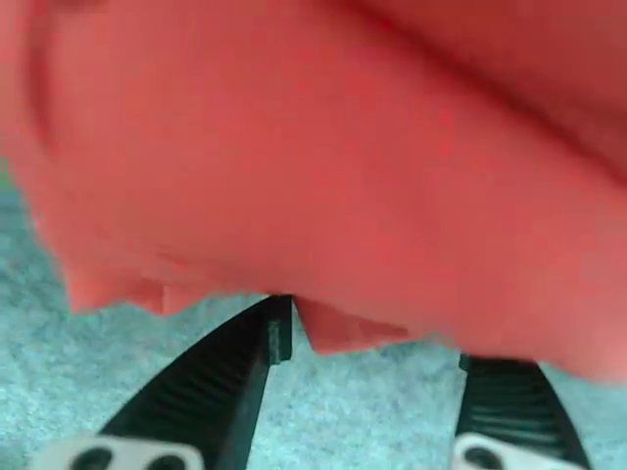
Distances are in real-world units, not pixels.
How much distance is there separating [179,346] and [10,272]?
0.179 feet

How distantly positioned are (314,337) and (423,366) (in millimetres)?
39

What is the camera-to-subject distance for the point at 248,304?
0.125 m

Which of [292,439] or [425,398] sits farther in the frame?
[292,439]

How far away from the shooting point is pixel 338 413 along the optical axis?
0.154m

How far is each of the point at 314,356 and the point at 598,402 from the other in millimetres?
90

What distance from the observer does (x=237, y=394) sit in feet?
0.300

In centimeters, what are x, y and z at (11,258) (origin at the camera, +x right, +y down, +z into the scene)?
(-9.1, 0.7, 12.9)

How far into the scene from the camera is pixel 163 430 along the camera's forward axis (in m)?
0.081

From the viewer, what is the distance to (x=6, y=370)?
0.159 meters

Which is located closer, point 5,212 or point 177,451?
point 177,451

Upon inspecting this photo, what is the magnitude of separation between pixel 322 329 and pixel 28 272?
0.292 ft

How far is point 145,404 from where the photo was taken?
0.284 feet

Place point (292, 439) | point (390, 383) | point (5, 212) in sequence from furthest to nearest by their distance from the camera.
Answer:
point (292, 439) → point (390, 383) → point (5, 212)

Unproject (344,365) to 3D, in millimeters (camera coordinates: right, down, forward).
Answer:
(7, 41, 141)

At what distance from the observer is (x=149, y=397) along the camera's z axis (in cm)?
8.8

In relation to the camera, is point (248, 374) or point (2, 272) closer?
point (248, 374)

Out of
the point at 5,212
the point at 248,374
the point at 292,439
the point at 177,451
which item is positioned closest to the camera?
the point at 177,451

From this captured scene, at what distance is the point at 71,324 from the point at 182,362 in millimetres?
66

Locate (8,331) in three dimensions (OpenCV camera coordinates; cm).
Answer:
(-10.5, 3.2, 14.7)

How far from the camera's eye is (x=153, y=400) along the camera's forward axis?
0.088 meters

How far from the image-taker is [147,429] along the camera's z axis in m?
0.081
